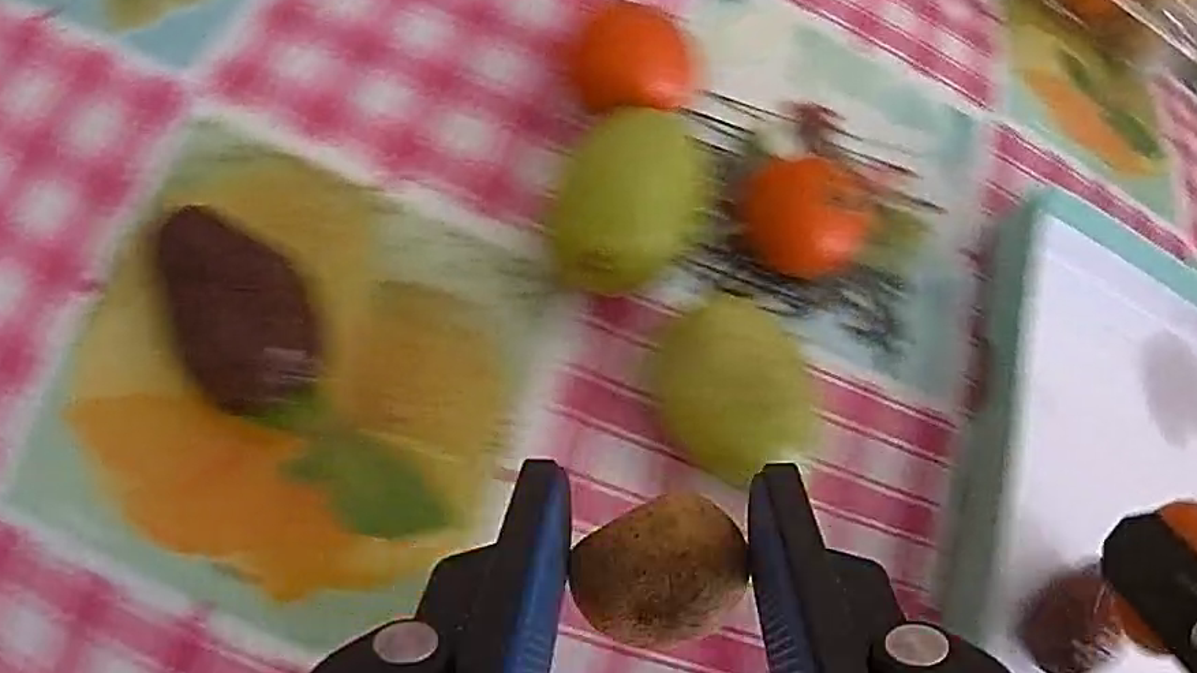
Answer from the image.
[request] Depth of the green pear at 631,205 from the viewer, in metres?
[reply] 0.20 metres
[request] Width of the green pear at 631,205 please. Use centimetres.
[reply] 4 centimetres
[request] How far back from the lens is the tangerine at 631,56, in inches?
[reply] 9 inches
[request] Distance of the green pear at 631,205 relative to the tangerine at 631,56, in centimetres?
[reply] 5 centimetres
